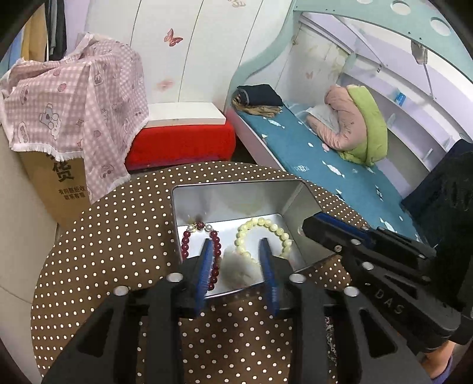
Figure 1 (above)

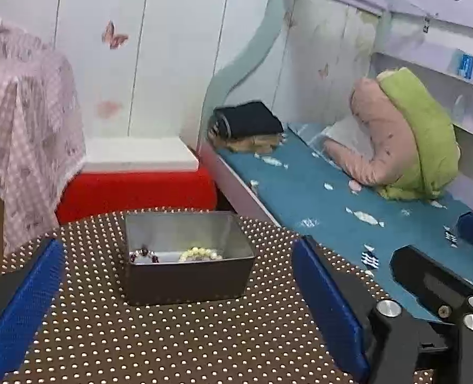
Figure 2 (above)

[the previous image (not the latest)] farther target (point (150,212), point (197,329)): point (150,212)
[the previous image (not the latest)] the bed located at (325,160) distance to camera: 1.063 metres
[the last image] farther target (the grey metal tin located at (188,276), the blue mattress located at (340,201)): the blue mattress
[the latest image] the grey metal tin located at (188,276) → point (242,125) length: 1.279 metres
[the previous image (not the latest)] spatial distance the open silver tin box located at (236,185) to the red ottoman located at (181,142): 1.035 metres
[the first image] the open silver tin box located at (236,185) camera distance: 0.172 metres
